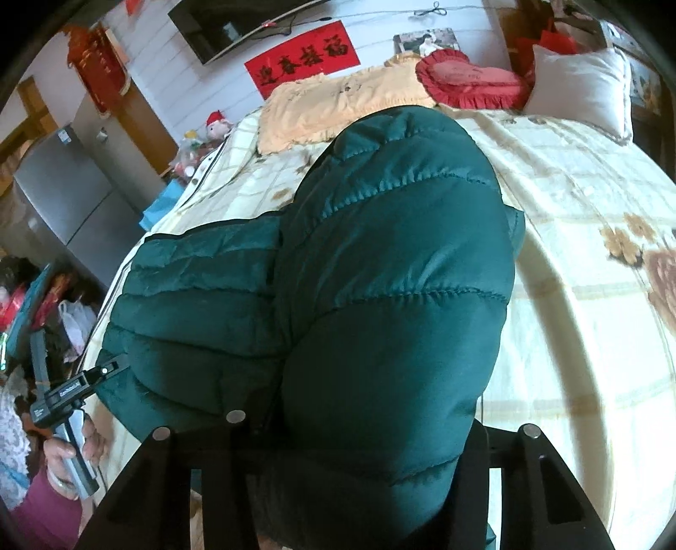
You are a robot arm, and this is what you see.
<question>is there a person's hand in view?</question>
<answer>yes, there's a hand at the lower left holding a tool.</answer>
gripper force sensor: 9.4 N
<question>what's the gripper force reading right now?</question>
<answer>9.4 N</answer>
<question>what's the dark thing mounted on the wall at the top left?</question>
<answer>a flat-screen tv</answer>
<question>Compute the depth of the surface at (410, 103) in camera coordinates. Use centimetres.</question>
<answer>around 61.2cm</answer>
<question>From the viewpoint of this shot, is the peach pillow at pixel (338, 105) under 40cm away? (yes/no)</question>
<answer>no</answer>
<question>Pick the farther one: the surface at (469, 117) or the surface at (318, 378).</question>
<answer>the surface at (469, 117)</answer>
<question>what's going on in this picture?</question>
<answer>a gripper is at a dark green quilted jacket or similar padded item over a bed, while someone's hand holds another gripper-like tool on the left.</answer>
<question>Tell me the distance between the camera and the surface at (454, 415). Use centimetres.</question>
<answer>around 6.4cm</answer>
